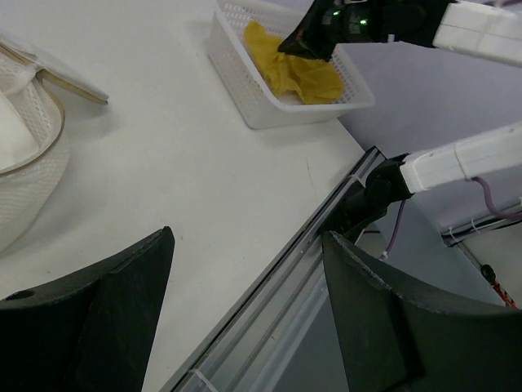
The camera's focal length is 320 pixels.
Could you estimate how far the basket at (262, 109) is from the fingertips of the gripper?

Around 418 millimetres to the basket at (262, 109).

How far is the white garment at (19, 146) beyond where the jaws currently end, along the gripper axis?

That'd be 132 millimetres.

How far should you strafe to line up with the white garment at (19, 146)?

Probably 212 millimetres left.

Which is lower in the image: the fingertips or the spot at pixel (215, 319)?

In the image, the spot at pixel (215, 319) appears lower than the fingertips.

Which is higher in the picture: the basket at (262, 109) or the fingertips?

The basket at (262, 109) is higher in the picture.

